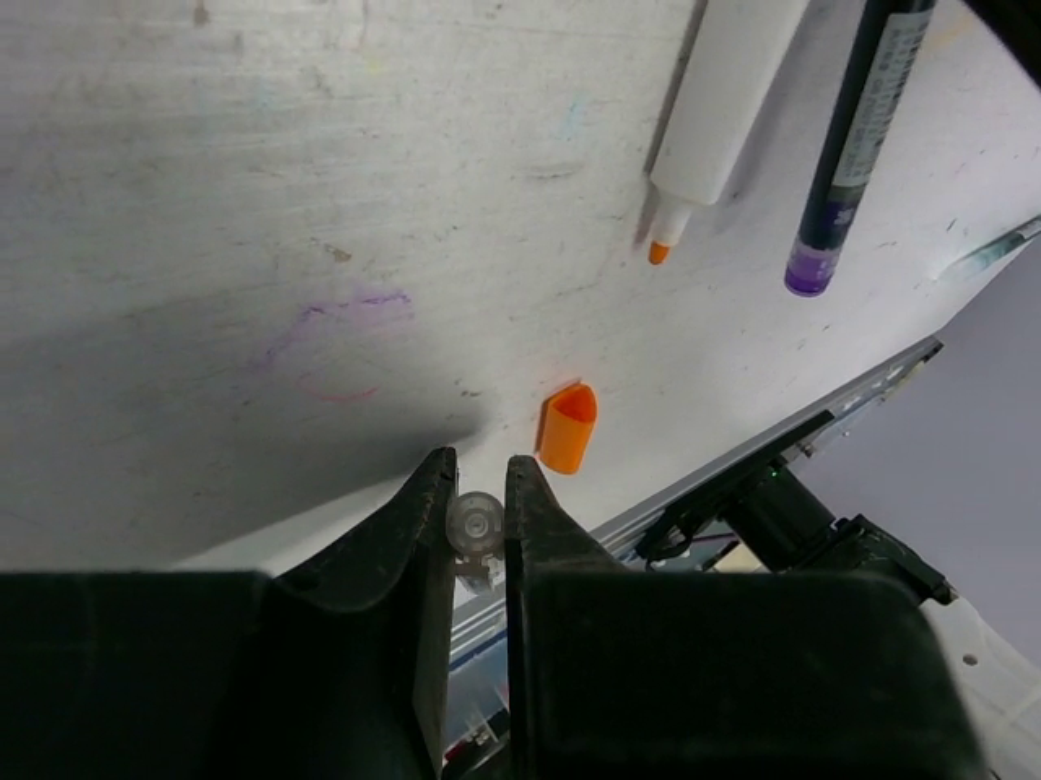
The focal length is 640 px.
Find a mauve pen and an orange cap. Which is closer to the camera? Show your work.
Mauve pen: pixel (890, 31), depth: about 9.3 cm
Orange cap: pixel (570, 418), depth: about 16.4 cm
Compare the depths: 9.3 < 16.4
Closer: mauve pen
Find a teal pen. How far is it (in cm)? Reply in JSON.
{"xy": [981, 259], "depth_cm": 37.2}
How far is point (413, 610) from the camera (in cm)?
8.0
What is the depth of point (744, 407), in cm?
31.1
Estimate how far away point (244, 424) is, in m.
0.102
